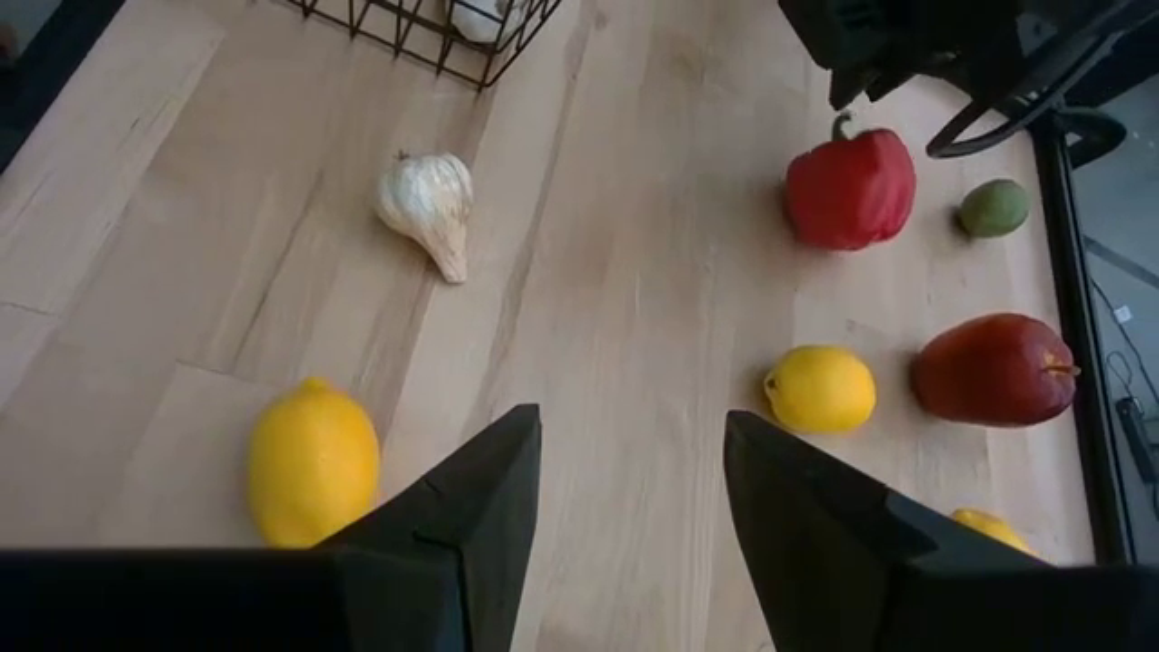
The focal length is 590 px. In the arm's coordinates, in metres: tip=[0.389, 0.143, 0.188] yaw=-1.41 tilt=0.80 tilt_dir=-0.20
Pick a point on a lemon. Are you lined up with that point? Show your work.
Lemon: pixel (316, 442)
Where the gripper would land if lowered straight down: (466, 507)
Offset right in the image ≈ -0.066 m
Offset up in the image ≈ 0.017 m
Image right, in the arm's axes = (cos(yaw), sin(yaw)) = (cos(-1.41), sin(-1.41)) = (0.160, -0.987)
Image up, in the arm's axes = (-sin(yaw), cos(yaw)) = (0.987, 0.160)
Move = offset right × image right + offset up × image up = -0.066 × (0.160, -0.987) + 0.017 × (0.987, 0.160) = (0.006, 0.068) m
Goal = tip + move = (0.389, 0.143) + (0.006, 0.068) = (0.395, 0.211) m
Length of the move = √(0.006² + 0.068²) = 0.068 m
Lined up (within 0.02 m)? 0.068 ≥ 0.02, so no
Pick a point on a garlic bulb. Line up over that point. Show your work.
Garlic bulb: pixel (424, 187)
Where the gripper would land if lowered straight down: (466, 507)
Offset right in the image ≈ -0.038 m
Offset up in the image ≈ 0.141 m
Image right, in the arm's axes = (cos(yaw), sin(yaw)) = (cos(-1.41), sin(-1.41)) = (0.160, -0.987)
Image up, in the arm's axes = (-sin(yaw), cos(yaw)) = (0.987, 0.160)
Move = offset right × image right + offset up × image up = -0.038 × (0.160, -0.987) + 0.141 × (0.987, 0.160) = (0.133, 0.060) m
Goal = tip + move = (0.389, 0.143) + (0.133, 0.060) = (0.522, 0.203) m
Length of the move = √(0.133² + 0.060²) = 0.146 m
Lined up before moving (within 0.02 m)? 0.146 ≥ 0.02, so no
